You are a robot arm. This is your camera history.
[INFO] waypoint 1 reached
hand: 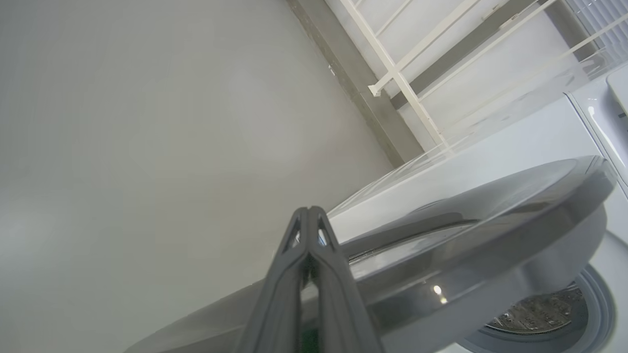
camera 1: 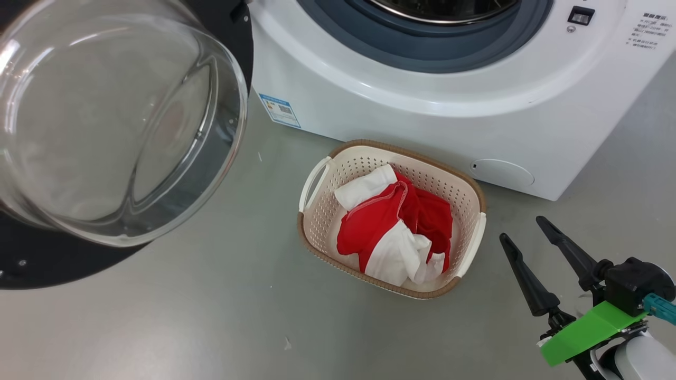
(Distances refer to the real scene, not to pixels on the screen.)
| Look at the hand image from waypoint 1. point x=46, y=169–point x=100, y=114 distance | 167mm. |
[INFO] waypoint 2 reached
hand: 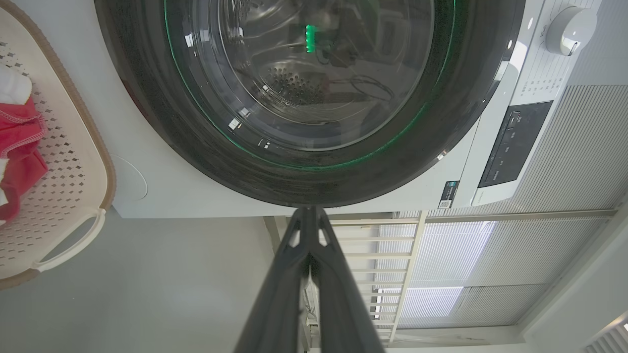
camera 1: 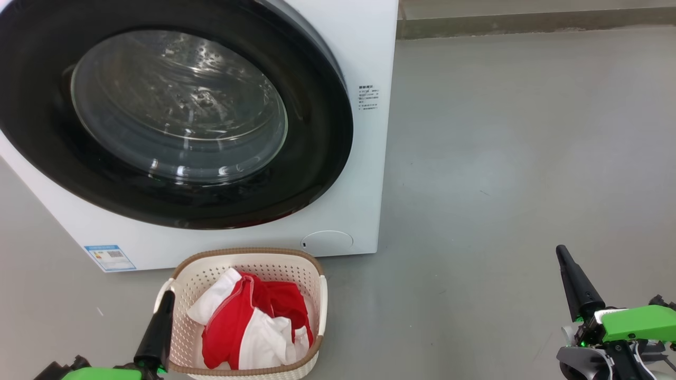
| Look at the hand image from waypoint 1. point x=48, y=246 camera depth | 442mm. |
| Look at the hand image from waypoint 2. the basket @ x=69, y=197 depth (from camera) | 372mm. |
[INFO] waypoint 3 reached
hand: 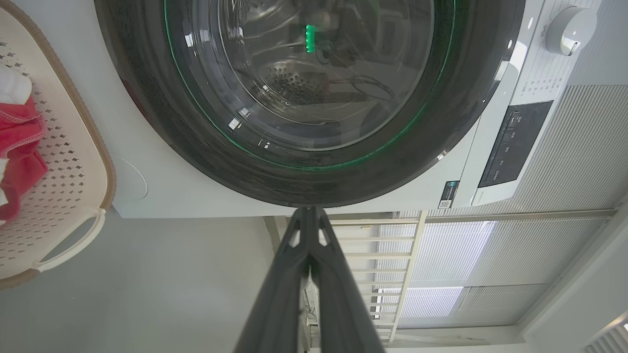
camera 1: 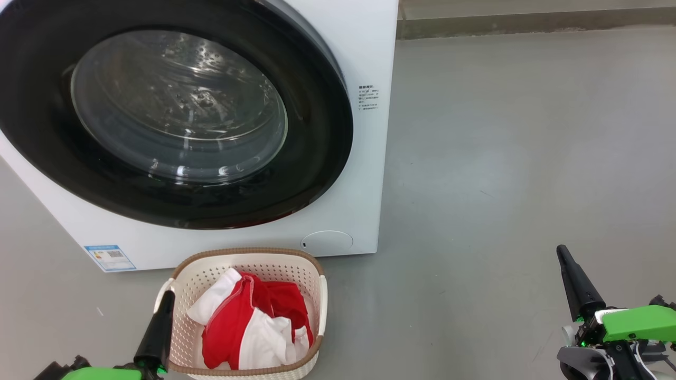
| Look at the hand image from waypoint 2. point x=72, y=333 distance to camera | 420mm. |
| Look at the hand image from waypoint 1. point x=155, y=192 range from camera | 597mm. |
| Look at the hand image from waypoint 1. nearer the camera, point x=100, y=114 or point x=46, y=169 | Point x=46, y=169. |
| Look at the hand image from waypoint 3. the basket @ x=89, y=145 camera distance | 368mm. |
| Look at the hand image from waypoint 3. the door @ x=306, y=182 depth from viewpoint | 417mm. |
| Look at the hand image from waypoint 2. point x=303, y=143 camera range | 411mm. |
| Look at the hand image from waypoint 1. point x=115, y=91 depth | 605mm. |
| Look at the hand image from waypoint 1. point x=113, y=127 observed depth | 578mm. |
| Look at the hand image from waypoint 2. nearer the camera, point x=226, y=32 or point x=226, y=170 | Point x=226, y=32. |
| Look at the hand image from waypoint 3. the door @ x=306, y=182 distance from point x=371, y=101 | 163mm. |
